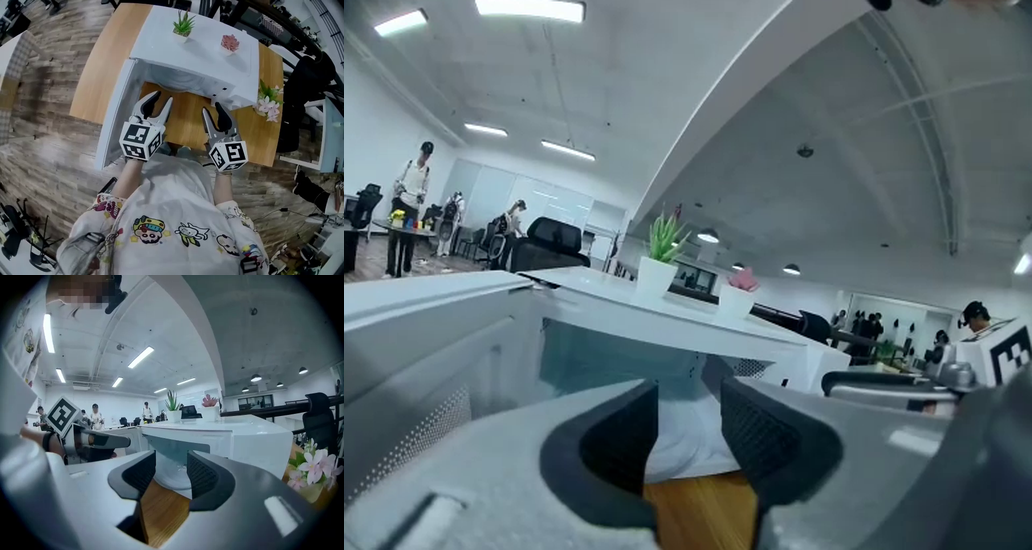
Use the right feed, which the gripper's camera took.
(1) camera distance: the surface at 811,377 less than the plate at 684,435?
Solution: Yes
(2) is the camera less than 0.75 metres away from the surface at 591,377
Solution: Yes
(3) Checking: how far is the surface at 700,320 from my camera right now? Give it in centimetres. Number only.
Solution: 20.1
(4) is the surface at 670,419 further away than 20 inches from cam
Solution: No
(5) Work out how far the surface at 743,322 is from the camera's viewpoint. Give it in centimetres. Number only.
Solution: 27.2
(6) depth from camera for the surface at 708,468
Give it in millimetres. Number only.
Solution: 218
